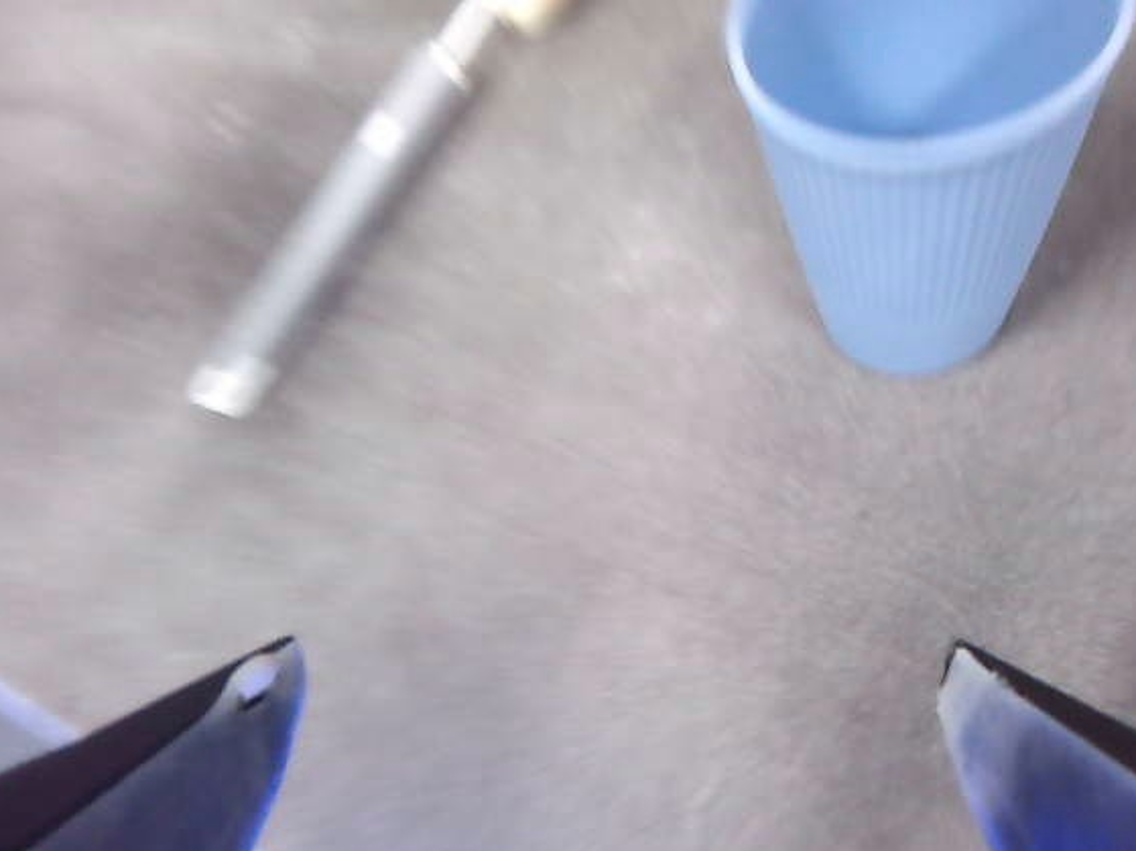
Query: Measure the grey handle for me, longest side.
A. 170 mm
B. 41 mm
C. 106 mm
D. 66 mm
Result: A
Query: How far does the grey handle lie from the point of view of this shot?
A. 237 mm
B. 569 mm
C. 367 mm
D. 153 mm
Result: C
Query: Estimate the grey handle's real width, not how big it looks in the image.
A. 44 mm
B. 24 mm
C. 7 mm
D. 13 mm
Result: B
Query: If I drew a straight line from the cup at pixel (x=921, y=122) to the grey handle at pixel (x=419, y=102), how long would it be?
A. 96 mm
B. 201 mm
Result: B
